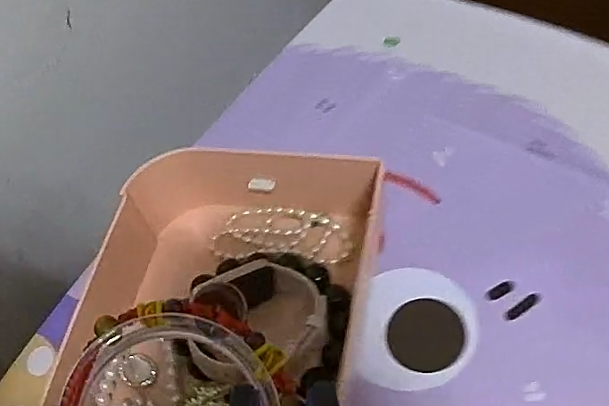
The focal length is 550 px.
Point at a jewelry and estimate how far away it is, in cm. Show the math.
Location: (316, 236)
Edge pixels: (220, 229), (349, 239)
Apparent span = √((349 − 220)² + (239 − 229)²) = 129 px
True span ≈ 7.3 cm
Depth = focal length × true span ÷ apparent span = 550 × 7.3 ÷ 129 = 31.1 cm
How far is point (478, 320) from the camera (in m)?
0.259
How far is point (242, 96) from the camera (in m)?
0.380
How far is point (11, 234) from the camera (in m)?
0.825
